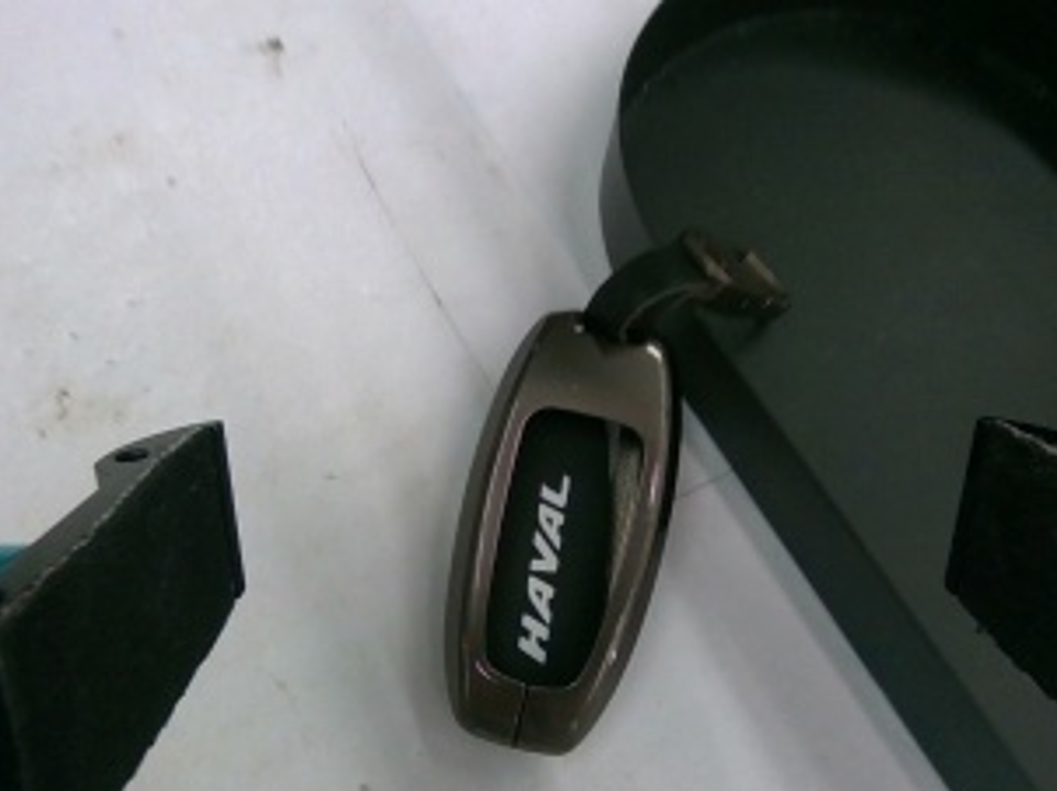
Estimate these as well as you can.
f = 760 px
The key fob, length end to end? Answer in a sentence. I'd say 8.3 cm.
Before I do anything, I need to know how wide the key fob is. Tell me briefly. Something like 4.1 cm.
